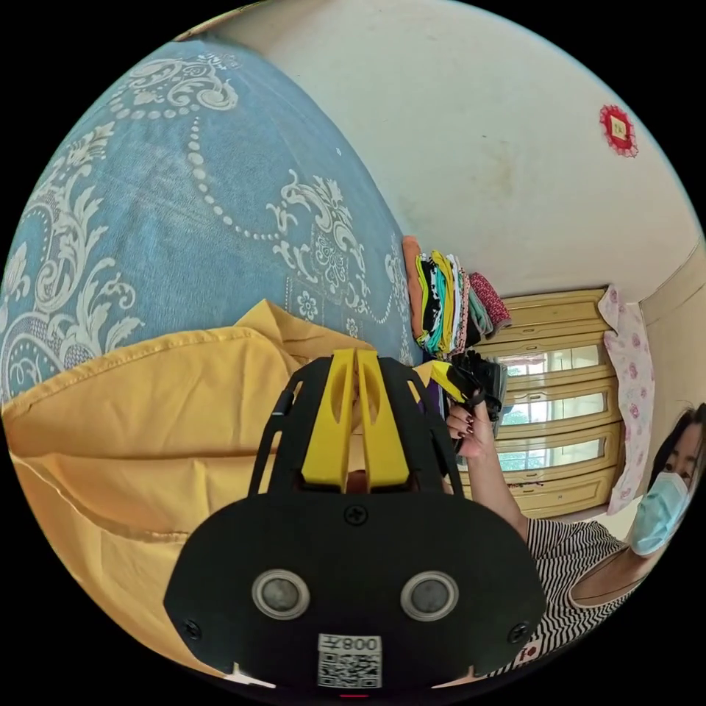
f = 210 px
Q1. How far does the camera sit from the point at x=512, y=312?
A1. 133.1 centimeters or so.

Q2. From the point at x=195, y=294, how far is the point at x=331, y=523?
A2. approx 18.0 centimeters

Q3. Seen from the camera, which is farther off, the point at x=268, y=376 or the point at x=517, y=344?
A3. The farther one is the point at x=517, y=344.

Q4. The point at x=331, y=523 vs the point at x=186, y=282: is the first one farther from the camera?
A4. no

